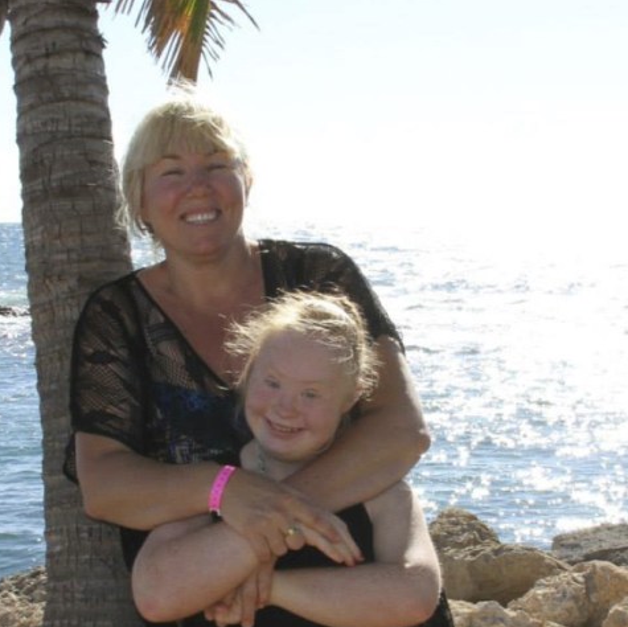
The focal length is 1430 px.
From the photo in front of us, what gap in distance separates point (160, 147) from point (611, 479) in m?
18.8

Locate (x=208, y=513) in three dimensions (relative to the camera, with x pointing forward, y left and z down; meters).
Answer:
(2.77, 0.21, 0.39)

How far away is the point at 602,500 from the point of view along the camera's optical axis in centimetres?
1970

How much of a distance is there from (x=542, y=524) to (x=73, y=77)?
50.6 feet

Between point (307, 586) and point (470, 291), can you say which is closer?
point (307, 586)

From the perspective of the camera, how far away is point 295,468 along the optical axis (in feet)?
9.59

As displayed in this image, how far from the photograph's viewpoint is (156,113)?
123 inches

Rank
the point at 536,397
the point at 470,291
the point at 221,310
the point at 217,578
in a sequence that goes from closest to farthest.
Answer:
the point at 217,578, the point at 221,310, the point at 536,397, the point at 470,291

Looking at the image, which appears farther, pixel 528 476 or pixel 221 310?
pixel 528 476

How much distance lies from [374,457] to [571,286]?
5749 centimetres

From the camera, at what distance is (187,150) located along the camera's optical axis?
3085 mm

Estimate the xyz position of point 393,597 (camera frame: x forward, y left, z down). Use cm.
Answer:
(273, -15, 54)

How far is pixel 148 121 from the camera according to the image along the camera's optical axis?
313cm

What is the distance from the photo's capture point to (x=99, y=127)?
3587 millimetres

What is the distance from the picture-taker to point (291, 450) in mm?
2876

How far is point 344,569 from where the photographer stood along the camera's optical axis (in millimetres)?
2726

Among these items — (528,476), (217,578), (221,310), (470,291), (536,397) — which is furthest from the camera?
(470,291)

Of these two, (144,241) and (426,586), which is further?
(144,241)

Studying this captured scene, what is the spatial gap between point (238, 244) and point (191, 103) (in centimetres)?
32

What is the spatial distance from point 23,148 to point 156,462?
42.4 inches

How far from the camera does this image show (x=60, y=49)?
140 inches

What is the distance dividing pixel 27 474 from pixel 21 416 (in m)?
6.56

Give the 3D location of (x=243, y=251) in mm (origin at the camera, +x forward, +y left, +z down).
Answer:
(3200, 157, -137)
